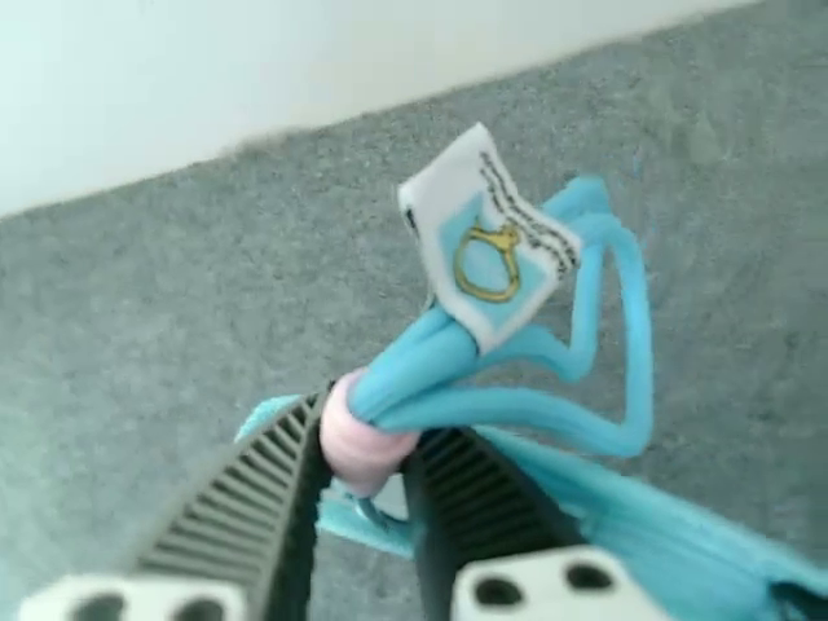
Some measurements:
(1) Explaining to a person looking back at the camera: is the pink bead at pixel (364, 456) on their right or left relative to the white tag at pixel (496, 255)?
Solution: right
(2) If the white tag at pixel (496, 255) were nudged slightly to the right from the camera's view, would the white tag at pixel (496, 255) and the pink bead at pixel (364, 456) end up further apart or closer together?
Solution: further apart
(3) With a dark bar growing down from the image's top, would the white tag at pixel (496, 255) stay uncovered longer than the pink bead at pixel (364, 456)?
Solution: no
